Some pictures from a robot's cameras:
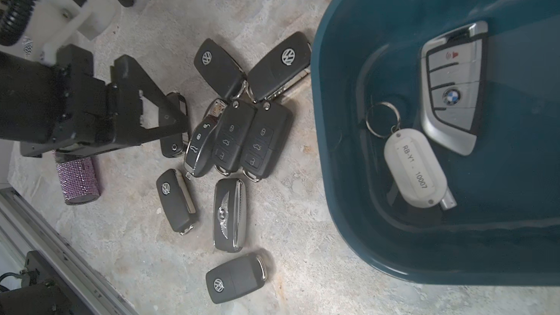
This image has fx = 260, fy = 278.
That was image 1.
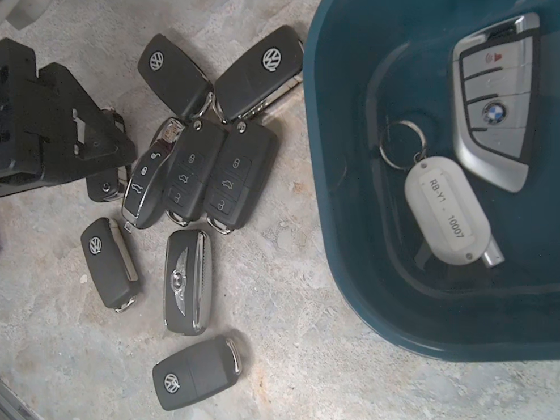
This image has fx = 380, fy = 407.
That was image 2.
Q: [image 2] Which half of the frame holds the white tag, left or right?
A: Right.
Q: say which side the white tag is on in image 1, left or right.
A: Right.
